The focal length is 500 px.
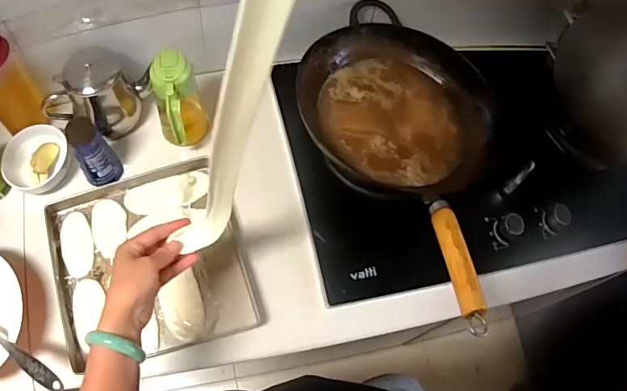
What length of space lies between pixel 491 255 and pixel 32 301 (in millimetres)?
972

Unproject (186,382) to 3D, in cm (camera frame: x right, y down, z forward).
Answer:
(-37.9, 57.1, 139.6)

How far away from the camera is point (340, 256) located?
0.741m

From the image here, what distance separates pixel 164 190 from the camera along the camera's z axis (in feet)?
2.501

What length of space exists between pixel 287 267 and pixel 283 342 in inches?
4.57

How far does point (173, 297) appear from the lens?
69.3 centimetres

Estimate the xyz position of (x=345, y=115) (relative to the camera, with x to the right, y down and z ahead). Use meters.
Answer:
(0.051, -0.124, 0.757)

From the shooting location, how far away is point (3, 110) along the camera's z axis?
691 mm

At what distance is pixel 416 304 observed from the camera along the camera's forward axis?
731 millimetres

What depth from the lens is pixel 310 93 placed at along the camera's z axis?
750 millimetres

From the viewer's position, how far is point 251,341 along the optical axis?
687 millimetres

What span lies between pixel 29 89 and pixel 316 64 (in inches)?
18.88

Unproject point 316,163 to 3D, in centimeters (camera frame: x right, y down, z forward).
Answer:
(0.4, -4.8, 75.2)

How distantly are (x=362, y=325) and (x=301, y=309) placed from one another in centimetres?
9.5

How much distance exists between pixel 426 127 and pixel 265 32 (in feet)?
1.803

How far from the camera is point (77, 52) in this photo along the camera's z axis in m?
0.700

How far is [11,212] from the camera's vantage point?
72.4 cm
